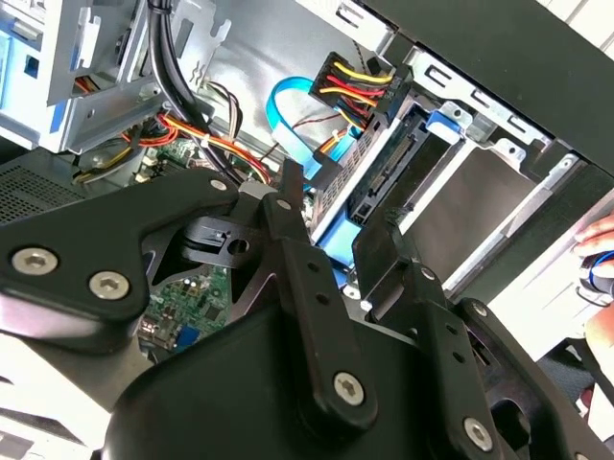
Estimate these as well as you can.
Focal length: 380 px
[request] Is pixel [553, 307] less than 7.5 inches away from where the picture was taken? True or false?
[reply] False.
[request] What's the range from the camera to pixel [194, 222]?
[reply] 3.9 inches.
[request] In terms of distance from the camera, does pixel [456, 336] exceed pixel [474, 291]? True or false?
[reply] False.
